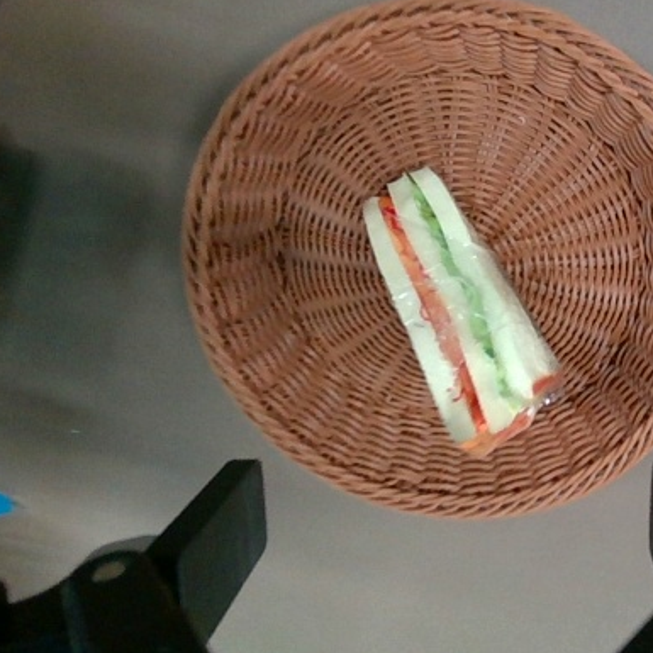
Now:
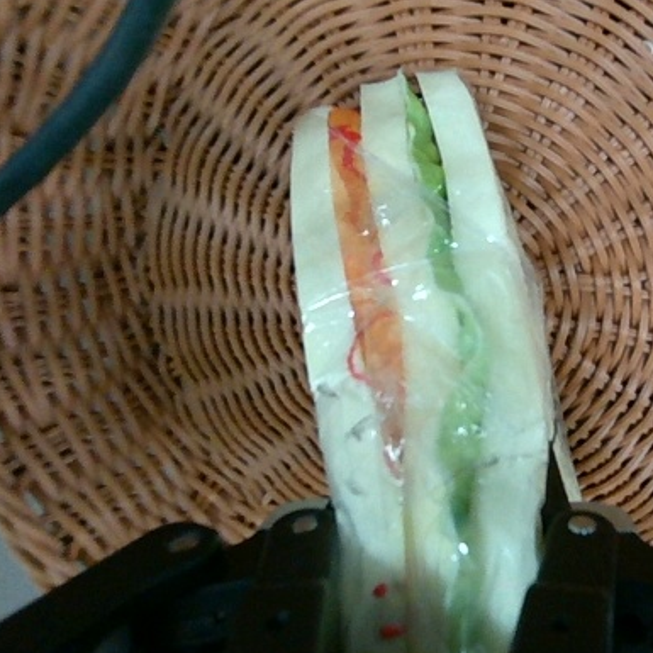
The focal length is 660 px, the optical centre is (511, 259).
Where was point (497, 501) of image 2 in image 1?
[493, 344]
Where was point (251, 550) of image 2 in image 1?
on the gripper
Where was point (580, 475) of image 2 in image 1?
[546, 341]
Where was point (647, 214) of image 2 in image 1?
[541, 202]
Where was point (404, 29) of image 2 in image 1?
[396, 140]
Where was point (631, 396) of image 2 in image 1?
[560, 293]
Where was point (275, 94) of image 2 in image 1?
[339, 187]
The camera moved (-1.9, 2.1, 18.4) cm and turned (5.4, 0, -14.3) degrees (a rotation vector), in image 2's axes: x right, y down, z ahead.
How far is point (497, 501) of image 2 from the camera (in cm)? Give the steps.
In image 1: (493, 344)
Lens distortion: small
With the camera's turn undone = (493, 344) rotated by (-5.4, 0, 14.3) degrees = (464, 400)
Disparity in y = 400 - 501 = -101 px
Pixels from centre = 400 - 259 = 141 px
Depth = (focal length * move down - pixels from centre * move ahead) / disparity = (660 * 2.1 - 141 * 18.4) / (-101) = (1386 - 2594.4) / (-101) = -1208.4 / (-101) = 12.0 cm
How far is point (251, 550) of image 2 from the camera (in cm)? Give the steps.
In image 1: it moves with the camera, so can't triangulate
Estimated depth ≈ 11.2 cm
